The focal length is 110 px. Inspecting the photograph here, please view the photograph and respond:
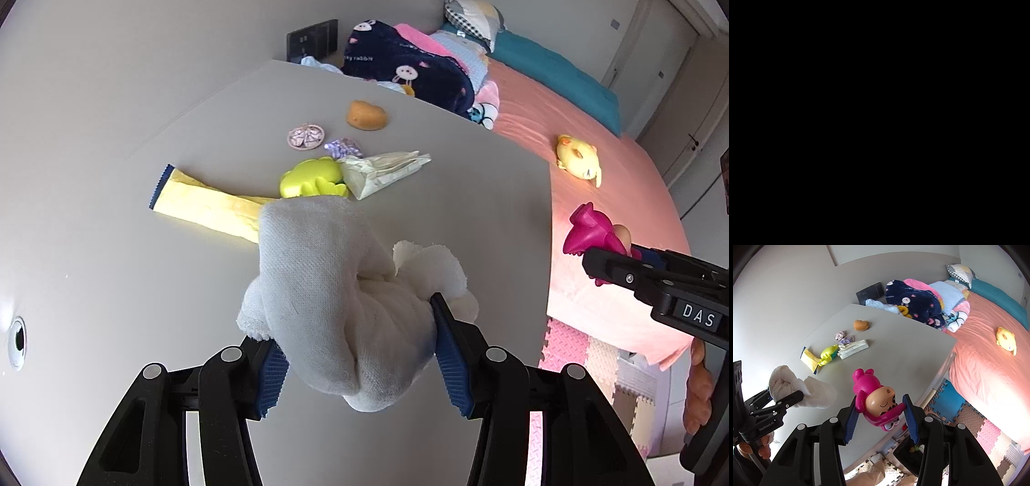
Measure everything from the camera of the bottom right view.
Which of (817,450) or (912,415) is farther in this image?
(817,450)

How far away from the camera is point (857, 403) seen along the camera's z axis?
96 mm

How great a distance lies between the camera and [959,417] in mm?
719

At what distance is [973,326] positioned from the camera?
1.899 ft

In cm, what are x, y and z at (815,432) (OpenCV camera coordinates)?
(-4.8, 4.6, 6.4)

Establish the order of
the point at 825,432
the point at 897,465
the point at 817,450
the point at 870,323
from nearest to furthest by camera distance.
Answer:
1. the point at 825,432
2. the point at 817,450
3. the point at 870,323
4. the point at 897,465

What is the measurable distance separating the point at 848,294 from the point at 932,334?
17.24 inches

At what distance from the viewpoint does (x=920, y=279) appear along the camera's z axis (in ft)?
2.25

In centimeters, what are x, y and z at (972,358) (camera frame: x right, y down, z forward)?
(52.7, -6.1, 50.4)

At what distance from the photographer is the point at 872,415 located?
0.09 metres

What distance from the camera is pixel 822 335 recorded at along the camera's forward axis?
379 mm

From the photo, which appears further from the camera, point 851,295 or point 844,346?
point 851,295

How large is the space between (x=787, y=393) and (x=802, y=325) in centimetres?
37.6

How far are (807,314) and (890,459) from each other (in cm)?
105.5

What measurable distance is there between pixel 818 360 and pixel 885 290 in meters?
0.55

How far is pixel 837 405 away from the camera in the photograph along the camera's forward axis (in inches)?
8.59

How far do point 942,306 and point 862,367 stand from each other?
21.52 inches

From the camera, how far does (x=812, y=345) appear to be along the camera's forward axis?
0.36 metres

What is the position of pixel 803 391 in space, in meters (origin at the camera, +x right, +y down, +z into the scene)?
(-0.122, 0.034, 0.148)

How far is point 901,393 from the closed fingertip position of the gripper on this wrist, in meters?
0.08

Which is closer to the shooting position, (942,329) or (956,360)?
(942,329)

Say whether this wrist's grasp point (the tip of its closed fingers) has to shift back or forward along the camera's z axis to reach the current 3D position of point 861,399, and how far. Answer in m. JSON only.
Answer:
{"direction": "back", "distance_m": 0.031}

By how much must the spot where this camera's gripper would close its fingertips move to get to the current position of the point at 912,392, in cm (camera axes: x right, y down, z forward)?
(5.6, 0.6, 7.1)

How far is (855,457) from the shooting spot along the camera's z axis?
6.18 inches

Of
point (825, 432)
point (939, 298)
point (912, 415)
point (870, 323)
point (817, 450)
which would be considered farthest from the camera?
point (939, 298)

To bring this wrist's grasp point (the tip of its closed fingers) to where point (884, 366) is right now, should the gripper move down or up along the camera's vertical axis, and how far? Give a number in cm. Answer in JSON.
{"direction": "up", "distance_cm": 4.4}
